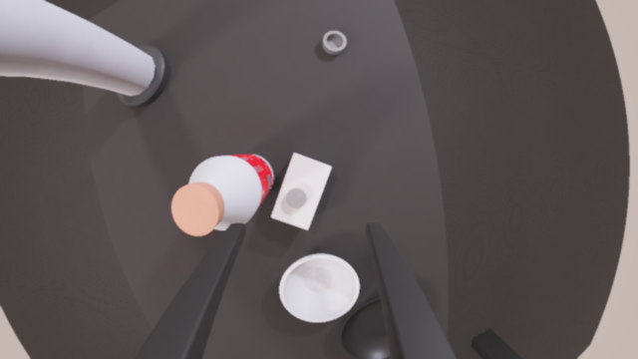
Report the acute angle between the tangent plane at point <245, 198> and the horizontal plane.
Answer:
66 deg
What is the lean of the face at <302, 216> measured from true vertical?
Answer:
90 deg
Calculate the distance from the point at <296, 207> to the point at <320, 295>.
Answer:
15.0 cm
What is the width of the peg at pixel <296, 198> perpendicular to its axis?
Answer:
2.2 cm
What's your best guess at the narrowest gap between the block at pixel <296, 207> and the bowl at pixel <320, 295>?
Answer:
3.6 cm
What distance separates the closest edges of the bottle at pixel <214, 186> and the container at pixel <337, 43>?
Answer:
16.2 cm
